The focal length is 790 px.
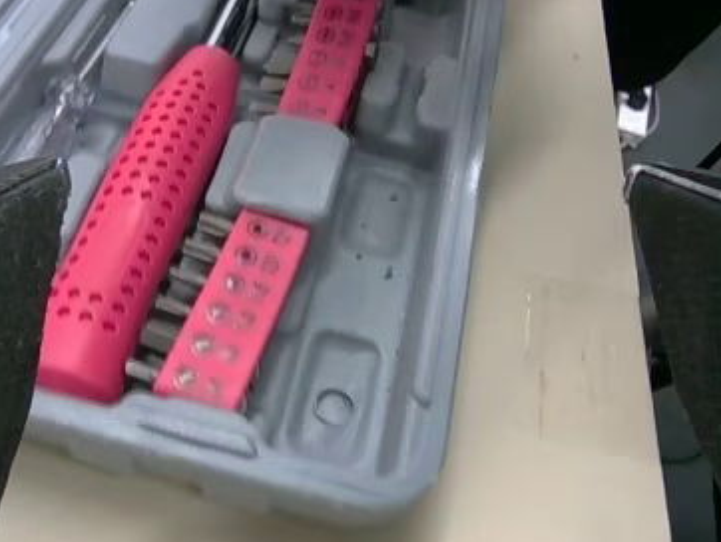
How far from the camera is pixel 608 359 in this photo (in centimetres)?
17.8

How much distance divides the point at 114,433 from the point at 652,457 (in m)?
0.106

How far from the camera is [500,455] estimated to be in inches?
6.20

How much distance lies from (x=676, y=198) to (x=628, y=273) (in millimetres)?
109

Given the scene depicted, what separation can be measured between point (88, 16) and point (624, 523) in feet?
0.574

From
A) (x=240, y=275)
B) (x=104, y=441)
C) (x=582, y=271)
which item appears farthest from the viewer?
(x=582, y=271)

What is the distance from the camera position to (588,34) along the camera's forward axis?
268mm

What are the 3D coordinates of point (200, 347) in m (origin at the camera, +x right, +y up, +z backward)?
(-0.031, -0.014, -0.146)

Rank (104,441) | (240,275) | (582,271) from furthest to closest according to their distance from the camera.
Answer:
(582,271), (240,275), (104,441)

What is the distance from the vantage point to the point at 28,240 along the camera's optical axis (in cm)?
8.2

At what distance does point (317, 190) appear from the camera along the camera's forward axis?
6.85 inches

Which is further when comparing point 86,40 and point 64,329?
point 86,40

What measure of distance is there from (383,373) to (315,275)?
1.08 inches

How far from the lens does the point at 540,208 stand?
8.14 inches

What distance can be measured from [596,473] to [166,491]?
84mm

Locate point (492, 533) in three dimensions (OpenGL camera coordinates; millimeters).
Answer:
(24, -48, -146)

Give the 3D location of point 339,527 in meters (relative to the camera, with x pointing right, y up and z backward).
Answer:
(-0.004, -0.045, -0.141)

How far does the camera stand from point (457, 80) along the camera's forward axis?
20.8cm

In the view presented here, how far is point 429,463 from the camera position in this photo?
136mm

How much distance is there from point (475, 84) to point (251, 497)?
12.3cm

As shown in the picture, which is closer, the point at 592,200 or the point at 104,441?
the point at 104,441

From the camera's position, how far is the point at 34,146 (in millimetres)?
174

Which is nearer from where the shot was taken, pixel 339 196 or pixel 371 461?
pixel 371 461
